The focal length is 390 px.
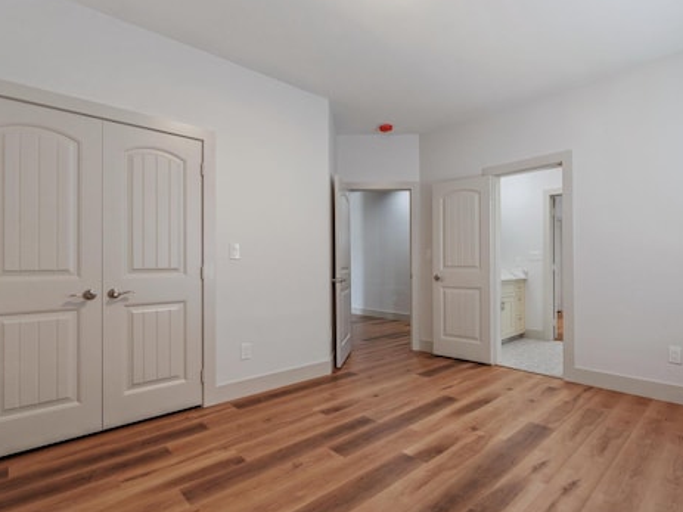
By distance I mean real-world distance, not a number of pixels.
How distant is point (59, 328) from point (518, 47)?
3.55 m

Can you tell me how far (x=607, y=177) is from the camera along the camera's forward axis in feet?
9.98

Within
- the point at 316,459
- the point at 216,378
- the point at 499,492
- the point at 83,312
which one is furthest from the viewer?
the point at 216,378

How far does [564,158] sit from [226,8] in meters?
2.93

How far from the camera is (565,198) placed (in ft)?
10.9

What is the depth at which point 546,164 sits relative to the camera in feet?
11.3

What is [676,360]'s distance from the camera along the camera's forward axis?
105 inches

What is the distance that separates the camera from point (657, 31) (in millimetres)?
2390

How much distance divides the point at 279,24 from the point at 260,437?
2.65 m

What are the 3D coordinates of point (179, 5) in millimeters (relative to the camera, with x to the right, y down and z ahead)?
(-970, -1531, 2465)

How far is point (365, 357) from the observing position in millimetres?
4372

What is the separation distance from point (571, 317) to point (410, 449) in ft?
6.67

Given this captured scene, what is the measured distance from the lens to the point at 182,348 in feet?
9.70

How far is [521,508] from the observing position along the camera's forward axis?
5.32 feet

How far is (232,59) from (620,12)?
2.73 meters

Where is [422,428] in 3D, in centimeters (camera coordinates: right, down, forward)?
(54, 112, 247)

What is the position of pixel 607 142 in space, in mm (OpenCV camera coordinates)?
(2266, -966, 3037)

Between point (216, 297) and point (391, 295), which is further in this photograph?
point (391, 295)

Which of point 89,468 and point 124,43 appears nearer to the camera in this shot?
point 89,468

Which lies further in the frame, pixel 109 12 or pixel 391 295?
pixel 391 295

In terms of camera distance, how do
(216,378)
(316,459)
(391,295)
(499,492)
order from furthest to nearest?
(391,295)
(216,378)
(316,459)
(499,492)

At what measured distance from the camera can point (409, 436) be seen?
2.37 metres

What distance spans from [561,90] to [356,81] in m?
1.87
